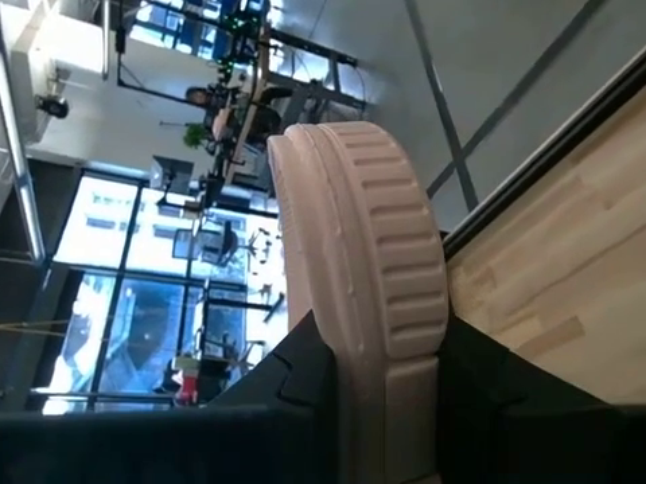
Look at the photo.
- how far is the spot at pixel (438, 430) from the spot at pixel (582, 79) in real life
(in m)
- 1.79 m.
- Now determine: the spot at pixel (98, 168) or the spot at pixel (466, 379), which is farther from the camera?
- The spot at pixel (98, 168).
- Does the spot at pixel (438, 430) or the spot at pixel (226, 244) sit farther from the camera?
- The spot at pixel (226, 244).
- From this vantage point, how far off is the spot at pixel (582, 79)? (in m)
- 1.51 m.
- Tell me the distance from the camera to the spot at pixel (98, 192). (in m)
- 5.03 m.
